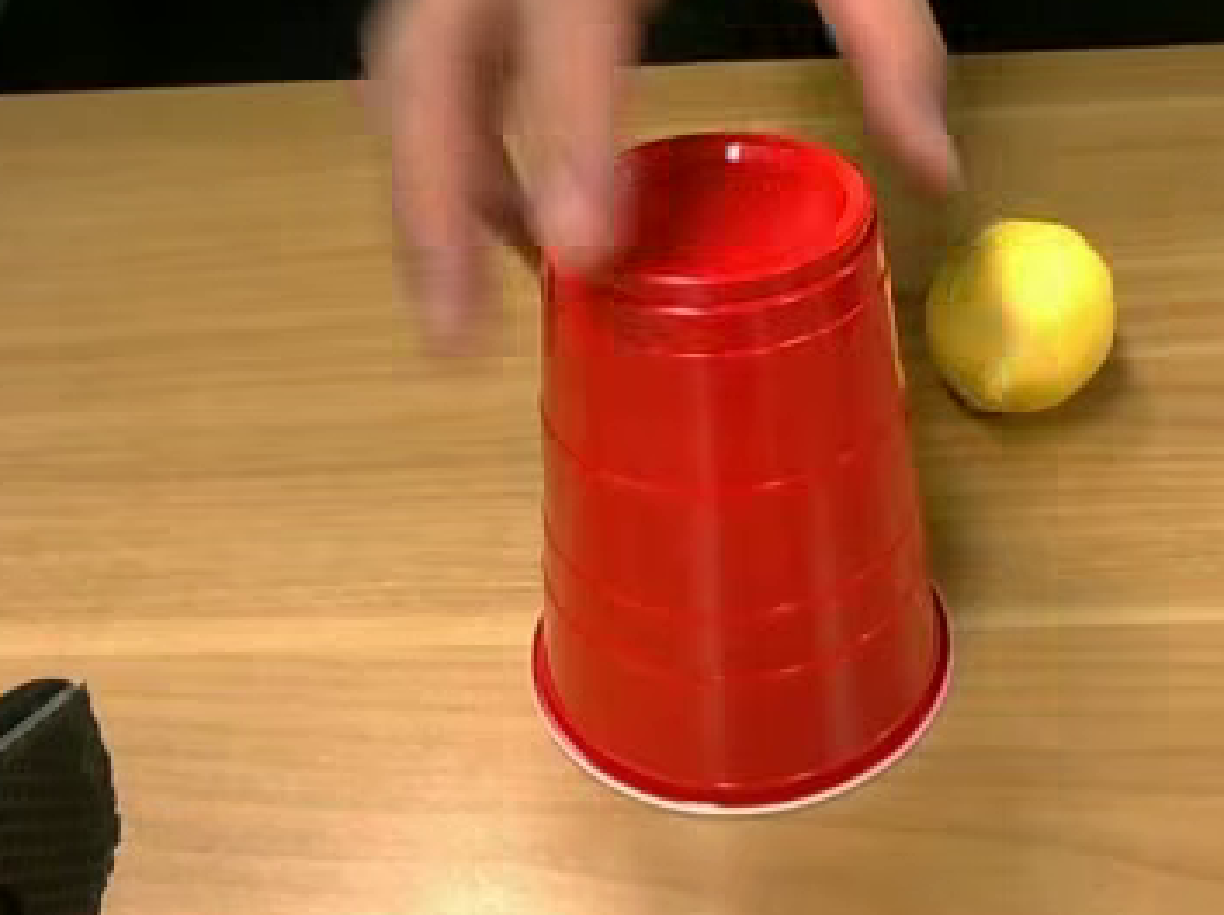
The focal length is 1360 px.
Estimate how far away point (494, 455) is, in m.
0.375
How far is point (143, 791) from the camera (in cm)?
28.1
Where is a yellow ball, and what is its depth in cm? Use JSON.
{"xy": [1021, 320], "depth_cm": 35.5}
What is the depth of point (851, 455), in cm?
26.1
